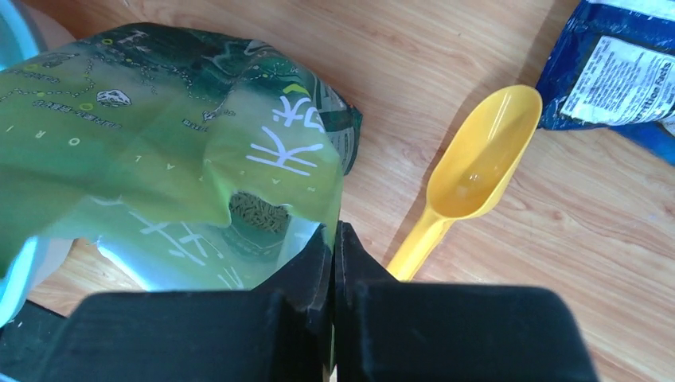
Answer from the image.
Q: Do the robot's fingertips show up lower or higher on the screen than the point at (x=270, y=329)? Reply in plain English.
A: In the 2D image, the robot's fingertips appear higher than the point at (x=270, y=329).
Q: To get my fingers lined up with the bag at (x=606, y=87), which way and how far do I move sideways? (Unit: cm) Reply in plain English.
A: Around 20.0 centimeters right.
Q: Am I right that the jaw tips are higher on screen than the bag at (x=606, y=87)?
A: No.
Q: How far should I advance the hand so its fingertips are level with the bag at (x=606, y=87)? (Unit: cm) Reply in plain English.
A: Roughly 13.0 centimeters ahead of the tips.
